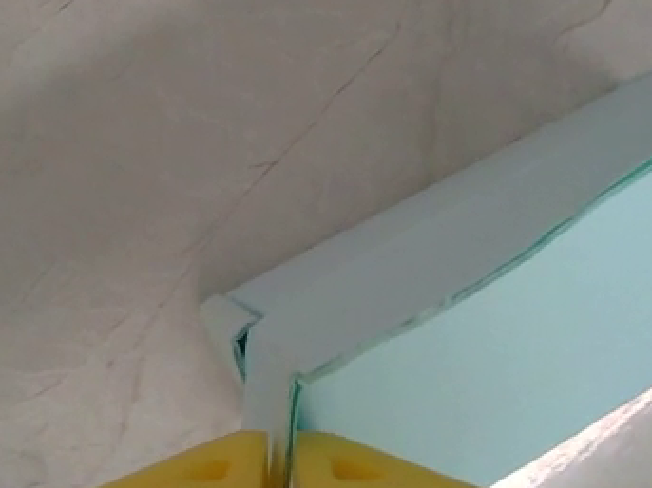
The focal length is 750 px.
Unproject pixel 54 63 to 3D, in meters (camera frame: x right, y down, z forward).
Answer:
(-0.082, -0.055, 0.218)

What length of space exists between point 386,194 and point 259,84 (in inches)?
2.05

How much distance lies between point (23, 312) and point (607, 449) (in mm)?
181

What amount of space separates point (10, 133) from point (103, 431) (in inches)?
3.62

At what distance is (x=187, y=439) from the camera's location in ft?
0.719

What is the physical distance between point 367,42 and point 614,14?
85 mm

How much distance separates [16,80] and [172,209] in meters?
0.061

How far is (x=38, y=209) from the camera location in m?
0.215

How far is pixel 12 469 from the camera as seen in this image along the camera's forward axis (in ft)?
0.692

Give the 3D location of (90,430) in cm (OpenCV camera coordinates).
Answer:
(-6.8, 5.4, 21.5)

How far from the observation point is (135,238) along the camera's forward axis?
220 mm

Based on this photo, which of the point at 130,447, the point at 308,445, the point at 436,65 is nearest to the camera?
the point at 308,445

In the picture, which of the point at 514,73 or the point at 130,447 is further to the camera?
the point at 514,73

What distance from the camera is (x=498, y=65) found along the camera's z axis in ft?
0.790

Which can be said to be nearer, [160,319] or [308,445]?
[308,445]

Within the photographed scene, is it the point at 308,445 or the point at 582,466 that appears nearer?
the point at 308,445

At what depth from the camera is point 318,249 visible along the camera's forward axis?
0.742ft

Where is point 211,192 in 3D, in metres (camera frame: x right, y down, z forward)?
(-0.035, -0.016, 0.224)

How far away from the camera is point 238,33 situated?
22.8 cm

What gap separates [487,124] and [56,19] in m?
0.138

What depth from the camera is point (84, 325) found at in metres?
0.216

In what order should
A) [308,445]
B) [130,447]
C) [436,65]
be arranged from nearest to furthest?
1. [308,445]
2. [130,447]
3. [436,65]

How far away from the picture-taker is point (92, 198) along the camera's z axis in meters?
0.218
